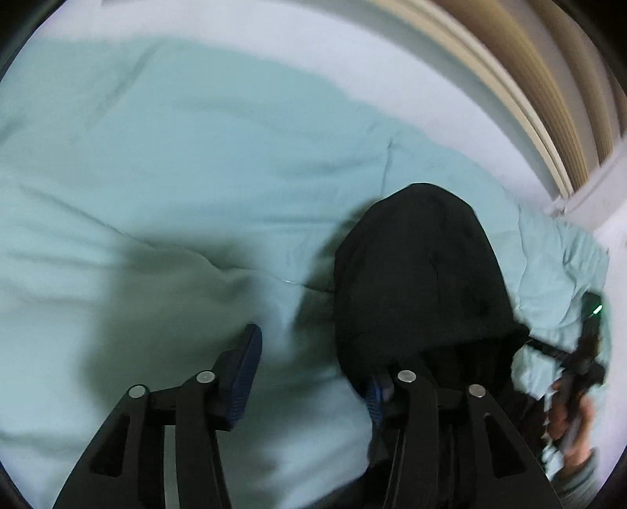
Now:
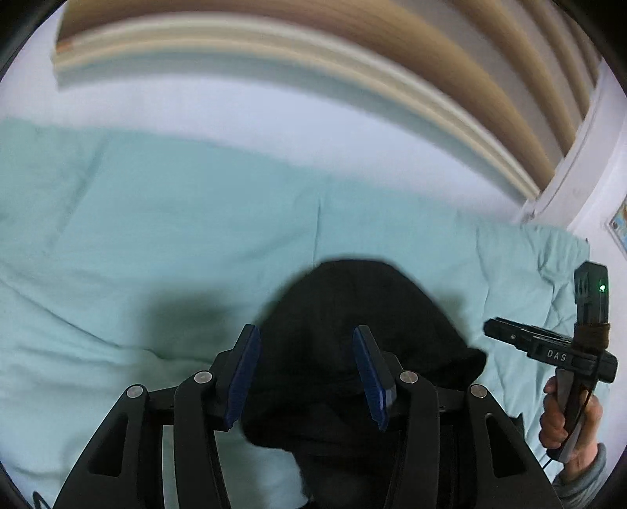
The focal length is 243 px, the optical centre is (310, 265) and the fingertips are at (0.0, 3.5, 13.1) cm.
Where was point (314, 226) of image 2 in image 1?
[385, 157]
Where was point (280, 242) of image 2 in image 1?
[352, 163]
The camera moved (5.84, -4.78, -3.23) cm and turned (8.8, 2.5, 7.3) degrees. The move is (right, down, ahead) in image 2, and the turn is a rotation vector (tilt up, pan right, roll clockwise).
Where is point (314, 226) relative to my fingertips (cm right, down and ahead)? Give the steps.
In image 1: (385, 157)
Lens distortion: too large to triangulate
Depth by eye ≈ 31.7 cm
Right of the camera = (x − centre x) × depth ÷ focal length = (314 − 310) × 31.7 ÷ 243 = 0.5 cm
Down from the camera = (y − centre y) × depth ÷ focal length = (226 − 265) × 31.7 ÷ 243 = -5.1 cm
From the fingertips = (right, down, depth) − fingertips = (0.5, -5.1, 31.7) − (0.0, 3.5, 13.1) = (0.5, -8.6, 18.6) cm
Between the fingers? no
